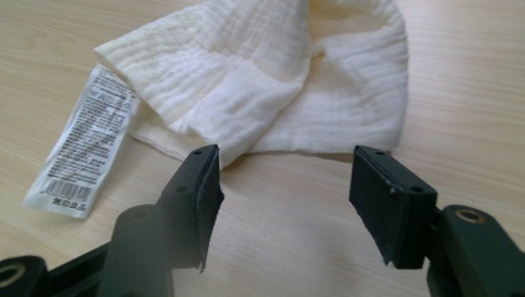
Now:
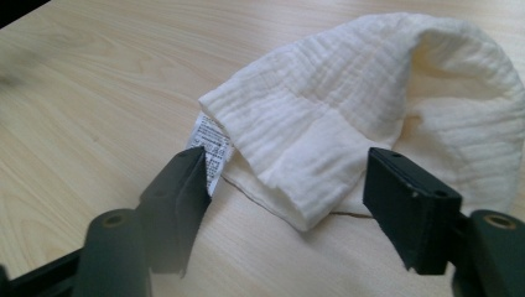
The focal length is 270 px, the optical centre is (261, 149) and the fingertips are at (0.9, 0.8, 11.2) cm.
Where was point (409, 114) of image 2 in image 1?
[314, 52]
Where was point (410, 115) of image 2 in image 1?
[315, 54]
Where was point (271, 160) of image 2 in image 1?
[184, 110]
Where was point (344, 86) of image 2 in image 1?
[254, 34]
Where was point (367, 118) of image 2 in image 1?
[276, 60]
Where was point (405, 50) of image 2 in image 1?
out of view
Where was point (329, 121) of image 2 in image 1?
[243, 71]
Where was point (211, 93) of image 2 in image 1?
[109, 43]
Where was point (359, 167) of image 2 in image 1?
[274, 105]
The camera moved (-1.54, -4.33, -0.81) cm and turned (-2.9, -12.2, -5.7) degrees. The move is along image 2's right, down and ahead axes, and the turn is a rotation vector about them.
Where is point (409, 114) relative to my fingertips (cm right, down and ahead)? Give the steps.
Same point in image 1: (314, 52)
Lens distortion: small
Corrected for the turn = (314, 52) rotated by (2.9, 12.2, 5.7) degrees = (390, 38)
Parallax in y = 38 − 114 = -76 px
Pixels from centre = 38 − 149 = -111 px
Depth = (focal length × move down − pixels from centre × move ahead) ÷ parallax = (270 × (-4.33) − (-111) × (-0.81)) ÷ (-76) = (-1169.1 − 89.91) ÷ (-76) = -1259.01 ÷ (-76) = 16.6 cm
Right of the camera = (x − centre x) × depth ÷ focal length = (409 − 261) × 16.6 ÷ 270 = 9.1 cm
Down from the camera = (y − centre y) × depth ÷ focal length = (114 − 149) × 16.6 ÷ 270 = -2.2 cm
From the fingertips = (right, down, depth) − fingertips = (9.1, -2.2, 16.6) − (0.9, 0.8, 11.2) = (8.2, -3.0, 5.4) cm
Is that point where the fingertips would close? no
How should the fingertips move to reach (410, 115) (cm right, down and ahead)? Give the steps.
Same point in image 1: (315, 54)
Lens distortion: small
Corrected for the turn = (315, 54) rotated by (2.9, 12.2, 5.7) degrees = (391, 40)
Parallax in y = 40 − 115 = -75 px
Pixels from centre = 40 − 149 = -109 px
Depth = (focal length × move down − pixels from centre × move ahead) ÷ parallax = (270 × (-4.33) − (-109) × (-0.81)) ÷ (-75) = (-1169.1 − 88.29) ÷ (-75) = -1257.39 ÷ (-75) = 16.8 cm
Right of the camera = (x − centre x) × depth ÷ focal length = (410 − 261) × 16.8 ÷ 270 = 9.3 cm
Down from the camera = (y − centre y) × depth ÷ focal length = (115 − 149) × 16.8 ÷ 270 = -2.1 cm
From the fingertips = (right, down, depth) − fingertips = (9.3, -2.1, 16.8) − (0.9, 0.8, 11.2) = (8.4, -2.9, 5.6) cm
Is that point where the fingertips would close? no
